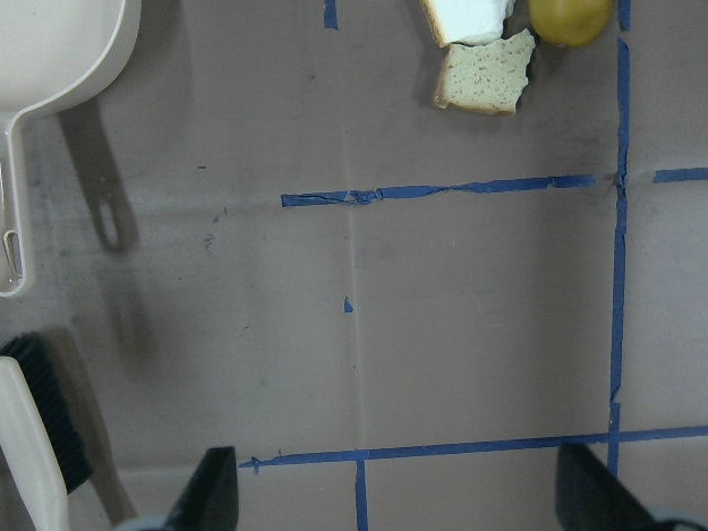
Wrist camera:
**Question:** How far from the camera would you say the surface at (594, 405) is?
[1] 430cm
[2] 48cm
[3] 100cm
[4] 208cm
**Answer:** 2

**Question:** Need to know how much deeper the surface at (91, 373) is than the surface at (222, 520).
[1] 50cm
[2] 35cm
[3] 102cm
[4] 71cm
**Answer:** 2

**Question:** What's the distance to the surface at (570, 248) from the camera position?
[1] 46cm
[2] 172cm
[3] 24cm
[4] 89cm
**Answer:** 1

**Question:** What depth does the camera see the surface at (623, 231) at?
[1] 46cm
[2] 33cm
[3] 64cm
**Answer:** 1

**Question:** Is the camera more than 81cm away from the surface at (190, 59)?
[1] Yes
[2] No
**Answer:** 2

